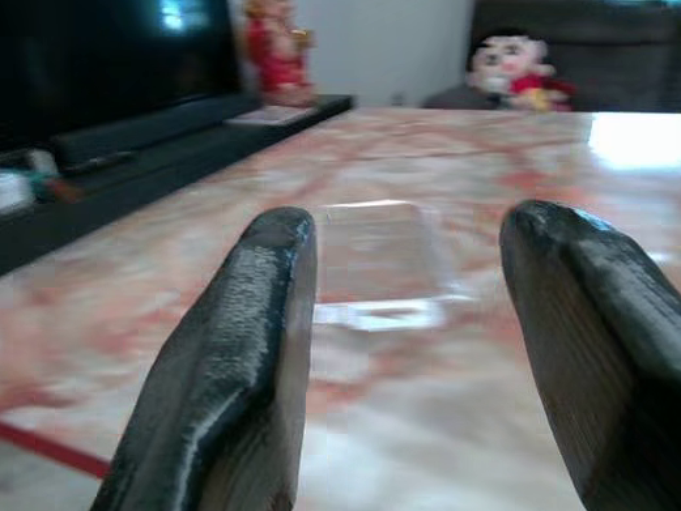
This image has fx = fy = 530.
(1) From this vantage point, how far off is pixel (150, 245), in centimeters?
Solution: 47.2 centimeters
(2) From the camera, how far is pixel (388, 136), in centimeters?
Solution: 83.7 centimeters
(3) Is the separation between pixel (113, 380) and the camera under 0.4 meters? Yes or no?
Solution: yes
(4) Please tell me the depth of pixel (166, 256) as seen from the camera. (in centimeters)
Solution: 44.2 centimeters
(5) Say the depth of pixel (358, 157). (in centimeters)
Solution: 72.8 centimeters
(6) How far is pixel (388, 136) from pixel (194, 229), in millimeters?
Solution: 431 millimeters
